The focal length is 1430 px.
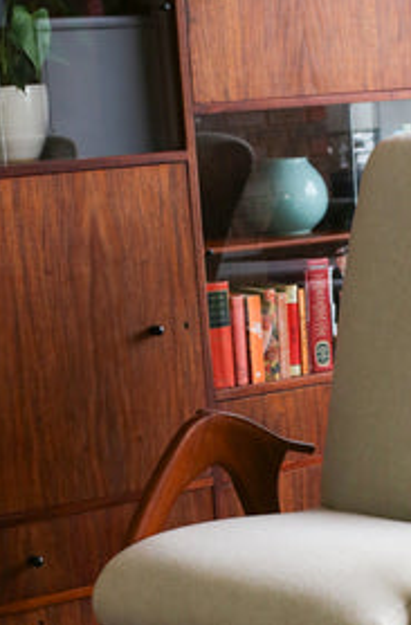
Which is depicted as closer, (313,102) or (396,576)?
(396,576)

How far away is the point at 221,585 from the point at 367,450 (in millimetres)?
439

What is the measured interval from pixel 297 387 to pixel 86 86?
681mm

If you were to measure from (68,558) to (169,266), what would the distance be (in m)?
0.55

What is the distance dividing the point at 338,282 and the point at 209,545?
983 millimetres

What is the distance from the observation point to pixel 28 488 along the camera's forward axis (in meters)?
2.50

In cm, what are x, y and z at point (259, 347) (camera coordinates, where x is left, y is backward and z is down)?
(-10, -272, 7)

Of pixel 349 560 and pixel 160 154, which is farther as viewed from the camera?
pixel 160 154

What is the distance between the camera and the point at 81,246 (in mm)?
2515

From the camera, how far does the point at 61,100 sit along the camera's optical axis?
8.38 feet

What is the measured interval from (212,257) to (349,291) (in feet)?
1.55

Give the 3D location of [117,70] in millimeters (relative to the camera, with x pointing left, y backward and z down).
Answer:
(154, -2588, -426)

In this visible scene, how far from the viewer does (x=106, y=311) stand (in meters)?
2.54

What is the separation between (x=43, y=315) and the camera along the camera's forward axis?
8.19 feet

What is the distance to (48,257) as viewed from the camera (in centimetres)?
249

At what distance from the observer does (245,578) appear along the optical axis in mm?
1783

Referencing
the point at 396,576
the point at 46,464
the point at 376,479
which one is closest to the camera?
the point at 396,576

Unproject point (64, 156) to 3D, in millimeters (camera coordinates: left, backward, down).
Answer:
(246, -2536, -270)

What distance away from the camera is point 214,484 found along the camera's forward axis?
2.65m

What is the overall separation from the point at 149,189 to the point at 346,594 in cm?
107

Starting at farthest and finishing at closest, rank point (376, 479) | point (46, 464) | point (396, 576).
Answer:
point (46, 464)
point (376, 479)
point (396, 576)

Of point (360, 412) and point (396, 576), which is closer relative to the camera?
point (396, 576)

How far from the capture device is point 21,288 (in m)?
2.47
